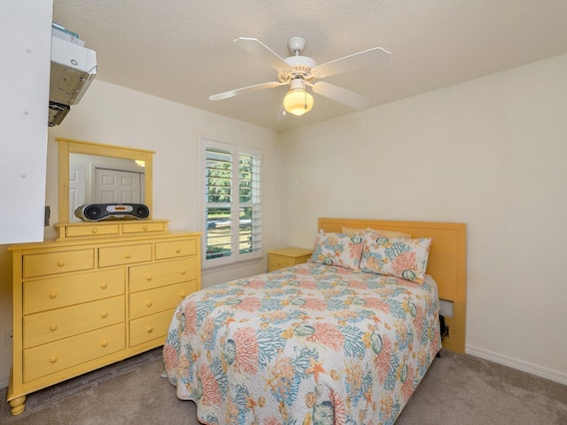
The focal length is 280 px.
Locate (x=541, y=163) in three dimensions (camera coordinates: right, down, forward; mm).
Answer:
(2016, -386, 2118)

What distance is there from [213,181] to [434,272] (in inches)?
102

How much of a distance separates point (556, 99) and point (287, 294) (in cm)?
250

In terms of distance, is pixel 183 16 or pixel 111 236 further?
pixel 111 236

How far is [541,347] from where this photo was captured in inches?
83.4

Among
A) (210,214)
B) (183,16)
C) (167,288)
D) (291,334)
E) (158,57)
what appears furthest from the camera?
(210,214)

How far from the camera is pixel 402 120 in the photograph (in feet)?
9.51

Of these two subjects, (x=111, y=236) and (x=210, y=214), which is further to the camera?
(x=210, y=214)

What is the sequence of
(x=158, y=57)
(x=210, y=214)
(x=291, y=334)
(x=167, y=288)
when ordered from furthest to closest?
(x=210, y=214)
(x=167, y=288)
(x=158, y=57)
(x=291, y=334)

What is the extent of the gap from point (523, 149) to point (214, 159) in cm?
302

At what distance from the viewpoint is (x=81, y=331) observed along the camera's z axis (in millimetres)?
2105

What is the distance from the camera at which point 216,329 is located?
1.58 metres

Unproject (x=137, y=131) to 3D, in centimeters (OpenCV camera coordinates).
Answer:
(-144, -80, 281)

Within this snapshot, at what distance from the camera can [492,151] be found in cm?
234

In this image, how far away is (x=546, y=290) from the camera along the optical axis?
210 centimetres

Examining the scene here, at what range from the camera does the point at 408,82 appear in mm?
2487

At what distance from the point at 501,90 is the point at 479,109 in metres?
0.20

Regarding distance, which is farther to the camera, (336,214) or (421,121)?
(336,214)

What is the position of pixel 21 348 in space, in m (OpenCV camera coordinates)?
(-1.71, 0.89, 1.88)

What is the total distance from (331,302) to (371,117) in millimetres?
2235

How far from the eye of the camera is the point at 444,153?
8.61ft

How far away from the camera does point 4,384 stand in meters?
2.15

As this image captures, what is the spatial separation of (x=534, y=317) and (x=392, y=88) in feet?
7.47
